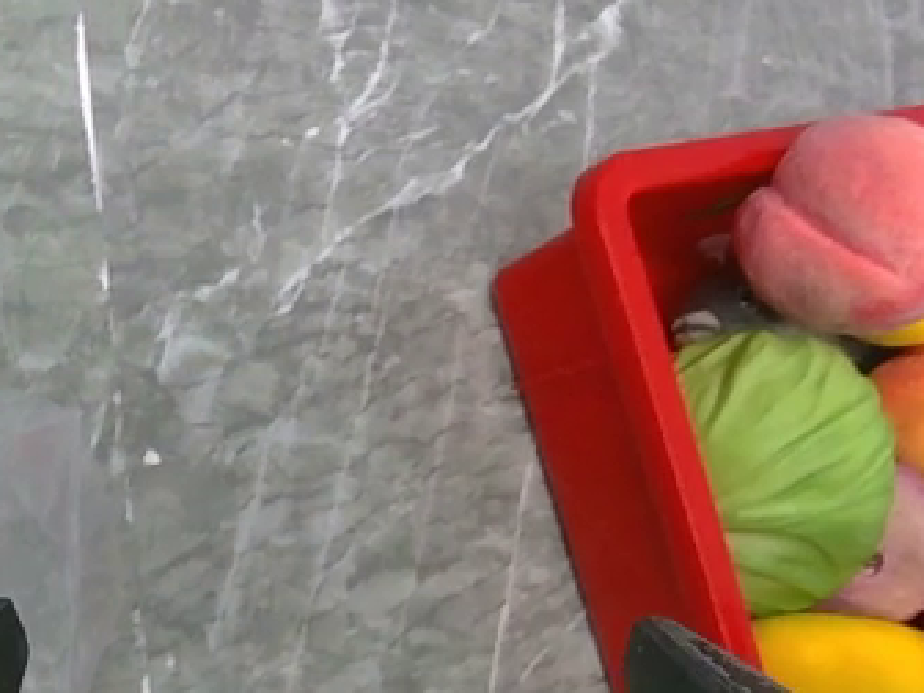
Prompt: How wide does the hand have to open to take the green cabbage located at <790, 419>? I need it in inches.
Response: 2.3 in.

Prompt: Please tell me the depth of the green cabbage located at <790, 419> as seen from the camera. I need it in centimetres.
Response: 33.5 cm.

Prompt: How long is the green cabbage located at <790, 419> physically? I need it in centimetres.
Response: 8.7 cm.

